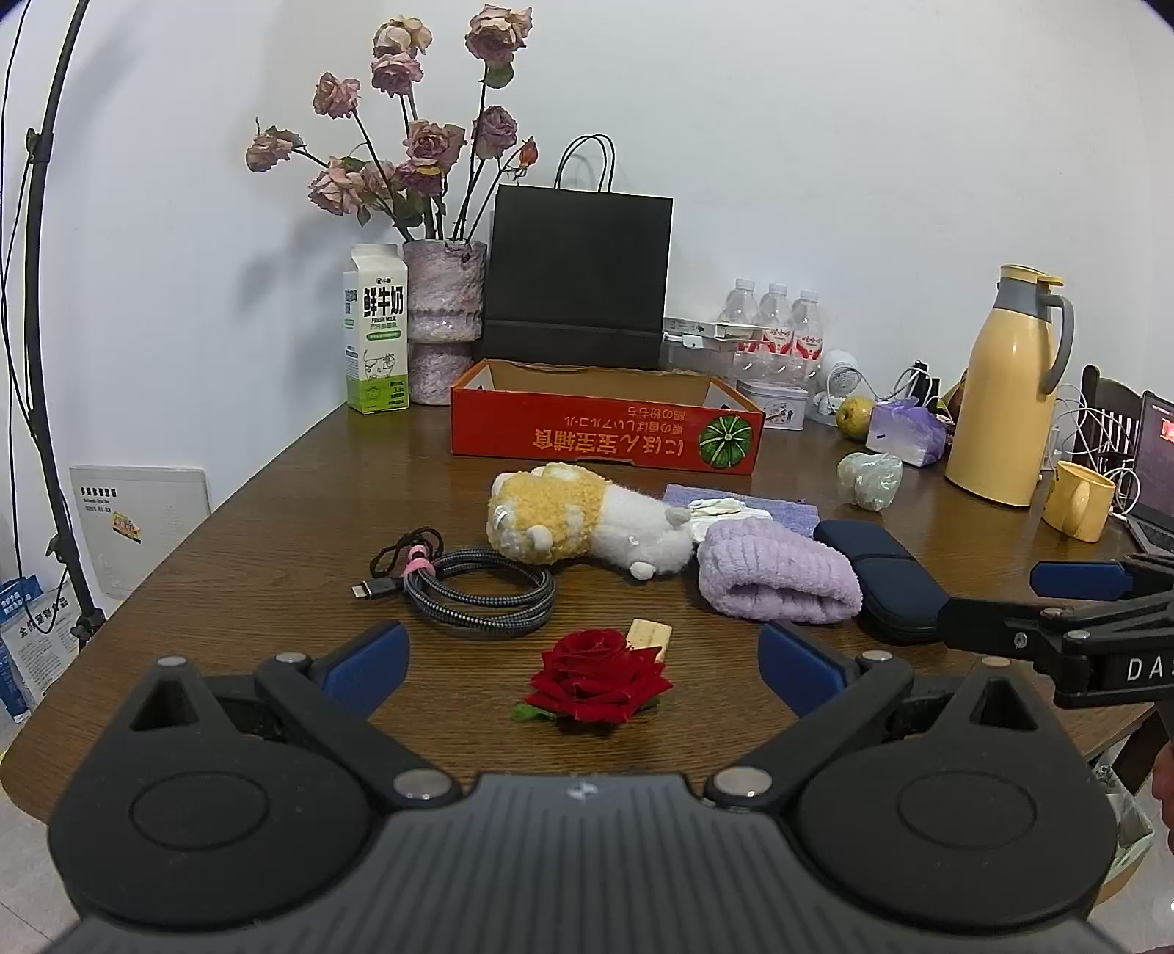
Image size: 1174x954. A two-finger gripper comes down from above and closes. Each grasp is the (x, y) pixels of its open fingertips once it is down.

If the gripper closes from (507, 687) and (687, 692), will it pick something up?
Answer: Yes

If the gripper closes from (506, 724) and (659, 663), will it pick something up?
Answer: Yes

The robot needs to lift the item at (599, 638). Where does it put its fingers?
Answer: [[508, 690], [690, 710]]

